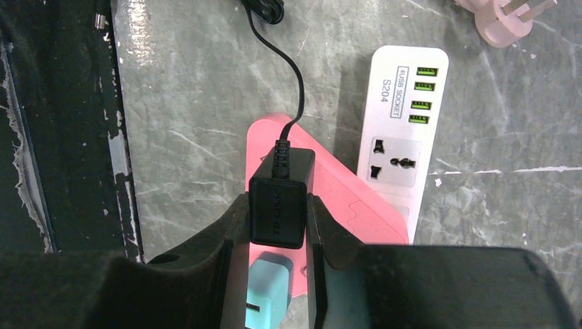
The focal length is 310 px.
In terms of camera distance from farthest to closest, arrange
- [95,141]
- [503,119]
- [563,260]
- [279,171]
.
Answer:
1. [563,260]
2. [503,119]
3. [95,141]
4. [279,171]

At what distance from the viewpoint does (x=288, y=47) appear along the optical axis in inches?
8.73

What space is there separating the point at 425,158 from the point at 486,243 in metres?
0.156

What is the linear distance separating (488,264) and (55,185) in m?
0.273

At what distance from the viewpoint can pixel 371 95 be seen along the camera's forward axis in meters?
0.210

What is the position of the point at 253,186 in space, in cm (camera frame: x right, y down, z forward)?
(-1.6, 0.9, 13.3)

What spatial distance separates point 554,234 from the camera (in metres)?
0.311

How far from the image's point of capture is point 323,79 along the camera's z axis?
0.232 metres

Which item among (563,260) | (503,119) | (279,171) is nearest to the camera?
(279,171)

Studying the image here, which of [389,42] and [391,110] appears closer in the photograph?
[391,110]

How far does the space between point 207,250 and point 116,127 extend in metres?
0.181

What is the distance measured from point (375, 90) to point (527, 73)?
15.1 cm

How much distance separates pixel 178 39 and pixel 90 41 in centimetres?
5.6

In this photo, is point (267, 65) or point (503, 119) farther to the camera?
point (503, 119)

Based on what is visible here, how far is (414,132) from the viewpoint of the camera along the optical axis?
211mm

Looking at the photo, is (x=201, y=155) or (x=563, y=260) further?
(x=563, y=260)

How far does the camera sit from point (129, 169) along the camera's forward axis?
0.760 ft

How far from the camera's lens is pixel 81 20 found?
198 millimetres

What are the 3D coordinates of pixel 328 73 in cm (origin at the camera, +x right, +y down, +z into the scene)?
(2.8, -6.8, 23.1)

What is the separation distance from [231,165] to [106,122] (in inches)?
3.65

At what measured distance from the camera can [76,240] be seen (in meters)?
0.240

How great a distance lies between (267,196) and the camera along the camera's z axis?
134mm

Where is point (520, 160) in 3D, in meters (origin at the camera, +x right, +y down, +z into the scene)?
(0.212, -0.003, 0.279)
